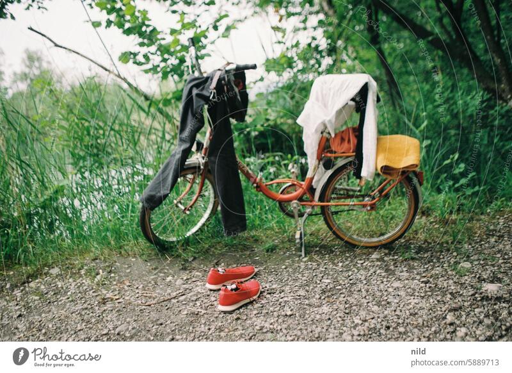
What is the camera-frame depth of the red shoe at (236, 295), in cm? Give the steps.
Edges: (217, 302), (261, 287)
True size across the view ≈ 20.4 cm
Apparent size = √((261 - 217)² + (302 - 287)²) = 46 px
Focal length ≈ 370 px
Depth = focal length × true size / apparent size = 370 × 20.4 / 46 = 164.1 cm
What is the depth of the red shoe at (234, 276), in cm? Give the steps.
Edges: (206, 277), (254, 274)
True size across the view ≈ 23.9 cm
Apparent size = √((254 - 206)² + (277 - 274)²) = 48 px
Depth = focal length × true size / apparent size = 370 × 23.9 / 48 = 184.2 cm
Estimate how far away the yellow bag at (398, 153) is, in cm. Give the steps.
Edges: (376, 156), (420, 156)
True size across the view ≈ 21.4 cm
Apparent size = 420 - 376 = 44 px
Depth = focal length × true size / apparent size = 370 × 21.4 / 44 = 180.0 cm
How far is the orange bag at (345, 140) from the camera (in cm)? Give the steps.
Edges: (329, 140), (357, 140)
True size across the view ≈ 14.1 cm
Apparent size = 357 - 329 = 28 px
Depth = focal length × true size / apparent size = 370 × 14.1 / 28 = 186.3 cm
